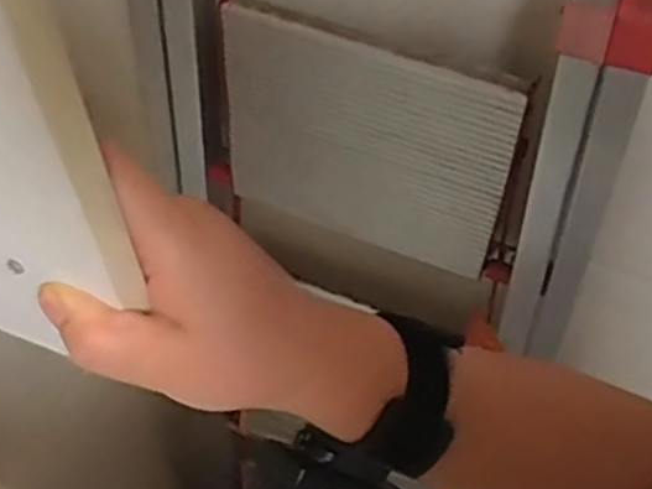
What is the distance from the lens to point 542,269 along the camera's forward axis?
617mm

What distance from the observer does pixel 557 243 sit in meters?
0.594

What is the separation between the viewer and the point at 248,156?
26.20 inches

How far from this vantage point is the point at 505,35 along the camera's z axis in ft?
1.799

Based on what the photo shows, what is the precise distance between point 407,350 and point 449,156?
0.926 feet

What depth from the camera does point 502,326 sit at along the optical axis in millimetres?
665

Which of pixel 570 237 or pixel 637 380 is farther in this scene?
pixel 637 380

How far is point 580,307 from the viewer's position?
2.145 ft

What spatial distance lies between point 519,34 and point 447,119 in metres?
0.070

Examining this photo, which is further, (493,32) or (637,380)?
(637,380)

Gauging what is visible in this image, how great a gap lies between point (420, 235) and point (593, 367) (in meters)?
0.203

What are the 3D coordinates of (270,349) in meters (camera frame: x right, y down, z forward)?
(-0.021, 0.040, 0.298)

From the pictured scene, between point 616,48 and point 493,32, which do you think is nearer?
point 616,48

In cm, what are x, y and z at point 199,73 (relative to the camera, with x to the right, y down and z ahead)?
(-9.4, -12.6, 62.3)

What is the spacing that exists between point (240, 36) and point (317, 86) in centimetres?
6.4

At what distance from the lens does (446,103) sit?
21.87 inches

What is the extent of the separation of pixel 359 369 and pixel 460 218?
324 millimetres

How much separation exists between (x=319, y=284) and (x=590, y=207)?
11.98 inches

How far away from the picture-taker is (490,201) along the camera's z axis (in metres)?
0.595

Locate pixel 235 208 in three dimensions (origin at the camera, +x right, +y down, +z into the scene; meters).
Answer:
(-0.082, -0.031, 0.739)

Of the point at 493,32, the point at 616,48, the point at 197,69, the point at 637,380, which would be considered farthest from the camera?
the point at 637,380

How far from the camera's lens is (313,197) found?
0.664 meters

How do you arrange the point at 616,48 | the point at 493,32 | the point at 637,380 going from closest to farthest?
1. the point at 616,48
2. the point at 493,32
3. the point at 637,380
